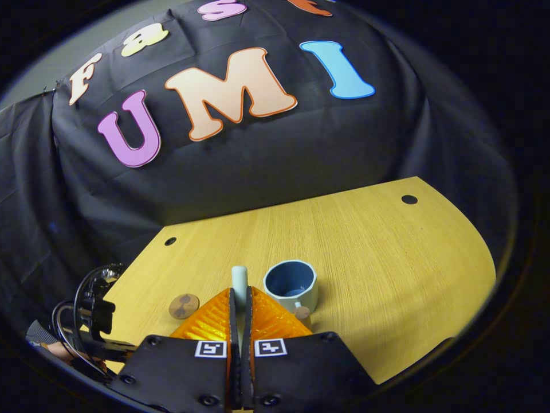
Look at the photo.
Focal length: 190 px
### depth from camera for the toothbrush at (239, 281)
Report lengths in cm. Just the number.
13.3

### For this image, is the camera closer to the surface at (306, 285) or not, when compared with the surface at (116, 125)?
Yes.

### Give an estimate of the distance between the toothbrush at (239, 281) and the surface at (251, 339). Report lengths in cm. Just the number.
6.7

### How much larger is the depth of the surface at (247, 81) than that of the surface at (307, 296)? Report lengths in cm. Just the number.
21.3

